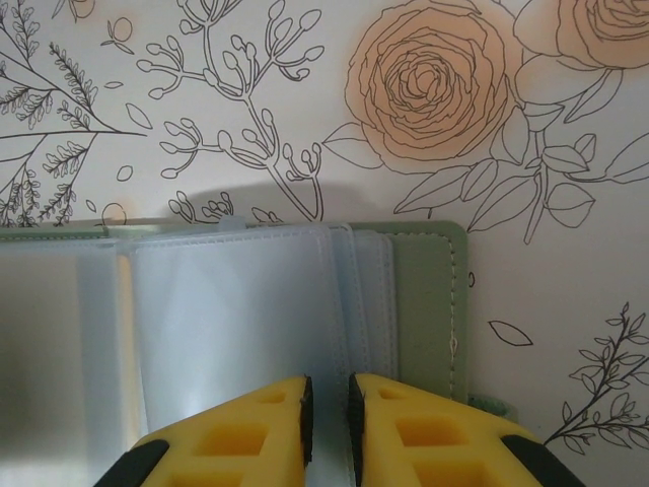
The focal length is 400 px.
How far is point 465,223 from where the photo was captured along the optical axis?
3.59 inches

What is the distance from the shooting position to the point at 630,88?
0.080 metres

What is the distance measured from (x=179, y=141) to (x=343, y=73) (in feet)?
0.162

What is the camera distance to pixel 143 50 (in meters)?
0.113

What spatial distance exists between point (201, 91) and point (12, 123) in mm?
72

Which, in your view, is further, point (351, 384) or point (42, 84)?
point (42, 84)

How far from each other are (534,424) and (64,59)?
0.542 feet

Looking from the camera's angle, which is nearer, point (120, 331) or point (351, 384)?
point (351, 384)

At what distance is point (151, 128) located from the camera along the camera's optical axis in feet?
0.373

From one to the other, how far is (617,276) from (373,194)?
0.055m

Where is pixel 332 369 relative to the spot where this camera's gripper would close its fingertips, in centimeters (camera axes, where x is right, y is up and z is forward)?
(0.0, 0.5, 0.4)

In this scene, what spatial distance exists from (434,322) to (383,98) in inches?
2.14

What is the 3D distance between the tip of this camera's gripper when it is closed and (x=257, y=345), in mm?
23

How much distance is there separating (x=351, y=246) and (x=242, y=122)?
0.147ft

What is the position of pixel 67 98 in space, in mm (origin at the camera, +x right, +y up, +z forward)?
(-81, 45, 122)

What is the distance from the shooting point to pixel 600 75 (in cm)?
8.2

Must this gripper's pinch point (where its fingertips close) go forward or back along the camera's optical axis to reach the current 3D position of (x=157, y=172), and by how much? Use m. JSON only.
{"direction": "forward", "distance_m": 0.021}

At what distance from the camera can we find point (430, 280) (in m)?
0.093

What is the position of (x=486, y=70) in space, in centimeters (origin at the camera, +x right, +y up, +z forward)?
(3.5, 3.9, 8.8)

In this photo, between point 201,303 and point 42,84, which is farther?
point 42,84

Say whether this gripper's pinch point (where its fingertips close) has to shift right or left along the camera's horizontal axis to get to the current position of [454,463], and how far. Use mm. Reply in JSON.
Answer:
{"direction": "right", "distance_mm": 18}

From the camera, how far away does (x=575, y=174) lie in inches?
3.31

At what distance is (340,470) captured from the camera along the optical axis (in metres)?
0.102

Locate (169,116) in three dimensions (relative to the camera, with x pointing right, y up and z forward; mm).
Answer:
(-45, 36, 112)

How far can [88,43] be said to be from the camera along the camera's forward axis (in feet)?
0.387
